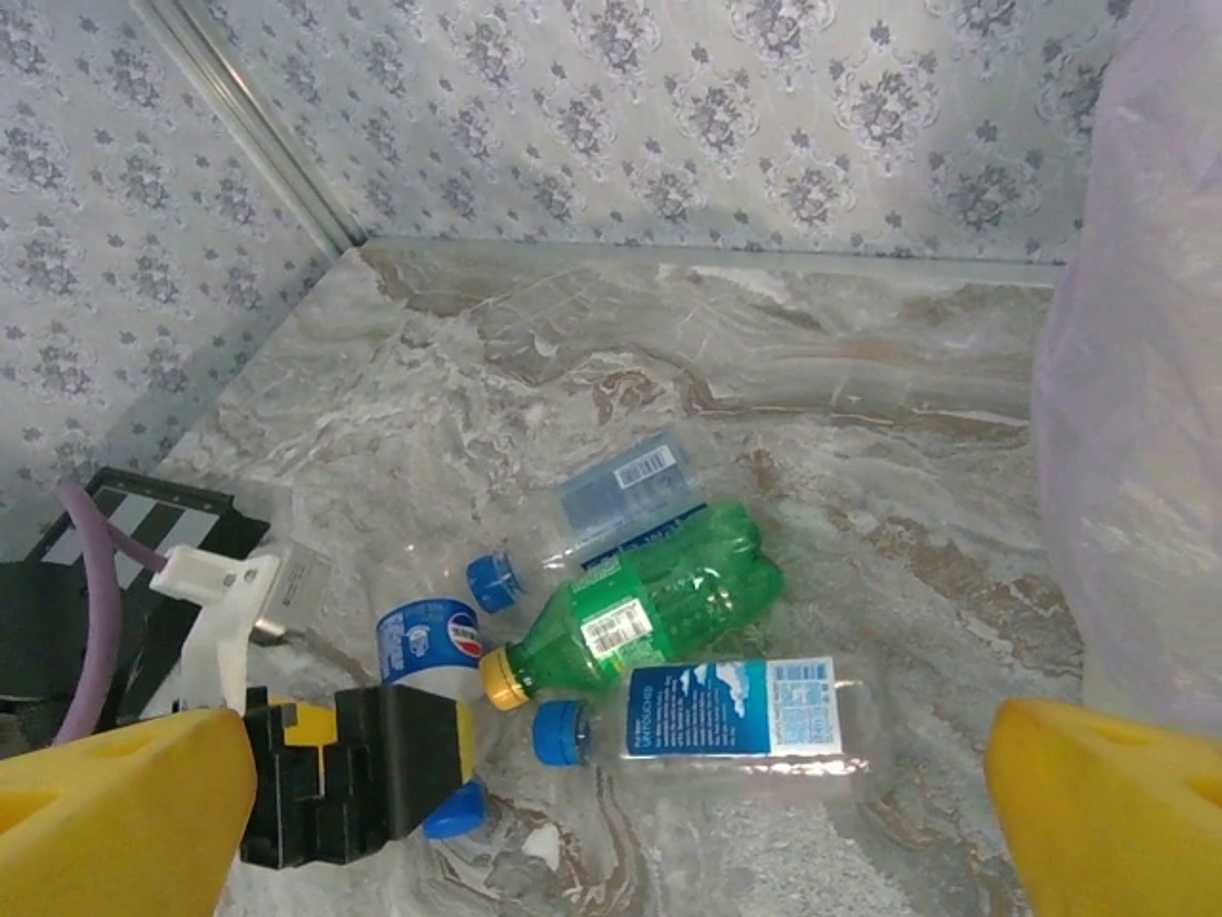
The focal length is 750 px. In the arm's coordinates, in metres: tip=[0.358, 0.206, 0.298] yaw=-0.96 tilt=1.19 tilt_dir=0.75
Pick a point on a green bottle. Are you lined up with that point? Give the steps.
Green bottle: at (655, 602)
Going straight down, the gripper lands: below the image
Error right in the image ≈ -0.056 m
Error up in the image ≈ 0.150 m
Image right, in the arm's axes = (cos(yaw), sin(yaw)) = (cos(-0.96), sin(-0.96)) = (0.574, -0.819)
Image up, in the arm's axes = (-sin(yaw), cos(yaw)) = (0.819, 0.574)
Move = error right × image right + error up × image up = -0.056 × (0.574, -0.819) + 0.150 × (0.819, 0.574) = (0.091, 0.132) m
New position = tip + move = (0.358, 0.206) + (0.091, 0.132) = (0.449, 0.338) m
Length of the move = √(0.091² + 0.132²) = 0.160 m
Lined up (within 0.02 m)? 0.160 ≥ 0.02, so no
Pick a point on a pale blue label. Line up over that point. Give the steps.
Pale blue label: at (711, 707)
Going straight down, the gripper lands: below the image
Error right in the image ≈ -0.035 m
Error up in the image ≈ 0.097 m
Image right, in the arm's axes = (cos(yaw), sin(yaw)) = (cos(-0.96), sin(-0.96)) = (0.574, -0.819)
Image up, in the arm's axes = (-sin(yaw), cos(yaw)) = (0.819, 0.574)
Move = error right × image right + error up × image up = -0.035 × (0.574, -0.819) + 0.097 × (0.819, 0.574) = (0.059, 0.084) m
New position = tip + move = (0.358, 0.206) + (0.059, 0.084) = (0.417, 0.290) m
Length of the move = √(0.059² + 0.084²) = 0.103 m
Lined up to begin with (within 0.02 m)? 0.103 ≥ 0.02, so no
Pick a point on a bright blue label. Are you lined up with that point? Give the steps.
Bright blue label: at (430, 631)
Going straight down, the gripper lands: below the image
Error right in the image ≈ -0.181 m
Error up in the image ≈ 0.160 m
Image right, in the arm's axes = (cos(yaw), sin(yaw)) = (cos(-0.96), sin(-0.96)) = (0.574, -0.819)
Image up, in the arm's axes = (-sin(yaw), cos(yaw)) = (0.819, 0.574)
Move = error right × image right + error up × image up = -0.181 × (0.574, -0.819) + 0.160 × (0.819, 0.574) = (0.027, 0.240) m
New position = tip + move = (0.358, 0.206) + (0.027, 0.240) = (0.385, 0.446) m
Length of the move = √(0.027² + 0.240²) = 0.242 m
Lined up (within 0.02 m)? 0.242 ≥ 0.02, so no
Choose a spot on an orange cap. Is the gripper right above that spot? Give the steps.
Orange cap: at (503, 688)
Going straight down, the gripper lands: below the image
Error right in the image ≈ -0.142 m
Error up in the image ≈ 0.128 m
Image right, in the arm's axes = (cos(yaw), sin(yaw)) = (cos(-0.96), sin(-0.96)) = (0.574, -0.819)
Image up, in the arm's axes = (-sin(yaw), cos(yaw)) = (0.819, 0.574)
Move = error right × image right + error up × image up = -0.142 × (0.574, -0.819) + 0.128 × (0.819, 0.574) = (0.023, 0.190) m
New position = tip + move = (0.358, 0.206) + (0.023, 0.190) = (0.381, 0.396) m
Length of the move = √(0.023² + 0.190²) = 0.191 m
Lined up (within 0.02 m)? 0.191 ≥ 0.02, so no
